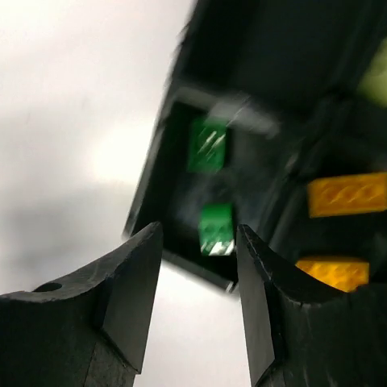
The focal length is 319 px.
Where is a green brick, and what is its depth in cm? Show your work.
Location: (207, 145)
Endpoints: (189, 143), (225, 147)
Apparent size = sqrt((225 - 189)**2 + (147 - 143)**2) = 36 px
Physical size ~ 3.4 cm
Depth = focal length * physical size / apparent size = 319 * 3.4 / 36 = 30.1 cm
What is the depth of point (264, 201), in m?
0.316
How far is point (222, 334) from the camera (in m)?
0.359
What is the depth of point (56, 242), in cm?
39.6
